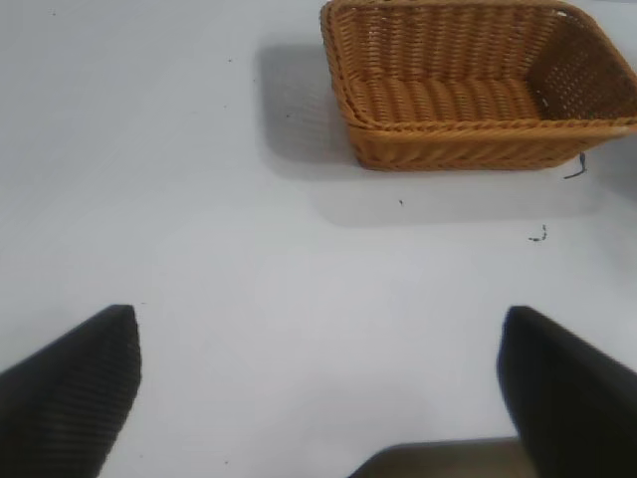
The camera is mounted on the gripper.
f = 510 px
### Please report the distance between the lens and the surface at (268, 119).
52.0 centimeters

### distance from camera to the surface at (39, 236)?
41.1 centimeters

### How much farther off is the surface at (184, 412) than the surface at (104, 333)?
23.4 centimeters

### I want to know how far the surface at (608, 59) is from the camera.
48.4 centimeters

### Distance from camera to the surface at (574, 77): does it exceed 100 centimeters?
no

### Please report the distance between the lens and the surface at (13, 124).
48.0 centimeters

